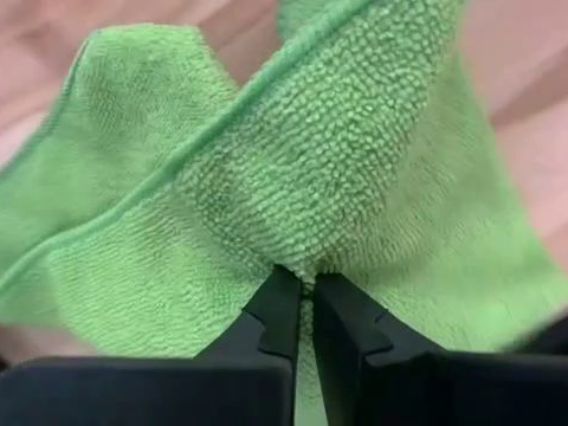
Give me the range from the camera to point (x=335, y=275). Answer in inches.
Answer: ~3.7 inches
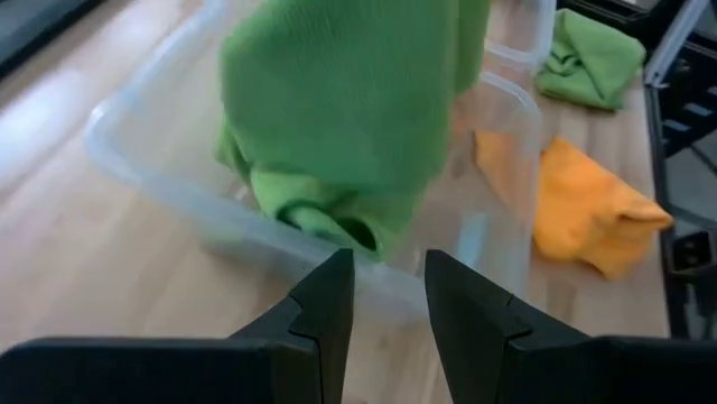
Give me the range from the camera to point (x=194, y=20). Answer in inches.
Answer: ~9.9 inches
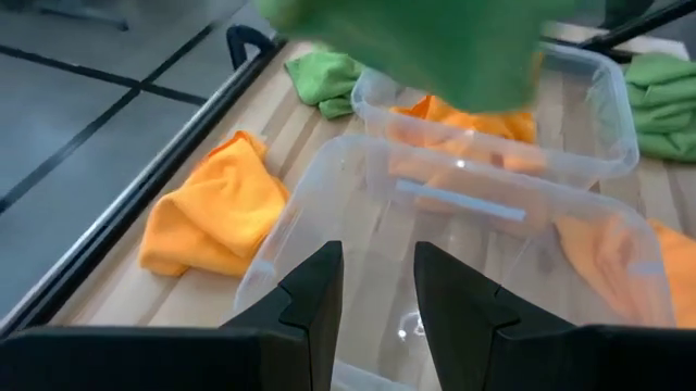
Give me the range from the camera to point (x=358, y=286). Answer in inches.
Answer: ~14.6 inches
